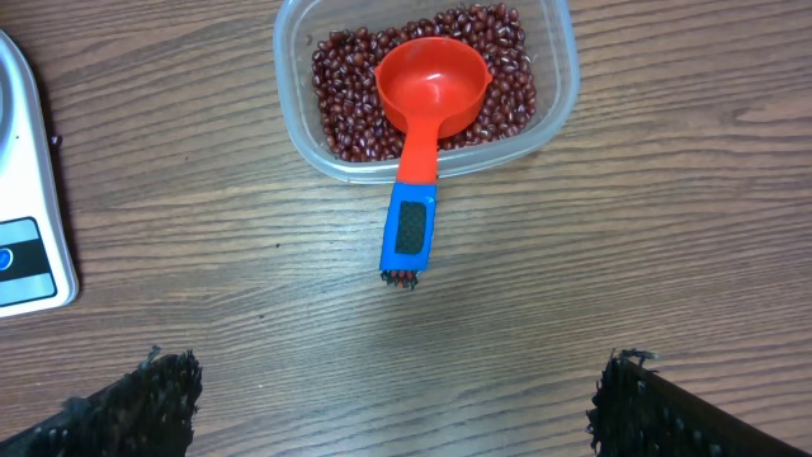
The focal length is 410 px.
The lateral and vertical move bringing the gripper in line with the orange scoop at pixel (433, 75) is 0.018 meters to the right and 0.050 meters up.
Relative to the end effector, the scale at pixel (38, 273) falls on the left.
Only counting the approach direction, the orange scoop at pixel (433, 75) is forward of the fingertip plane by 0.208 meters.
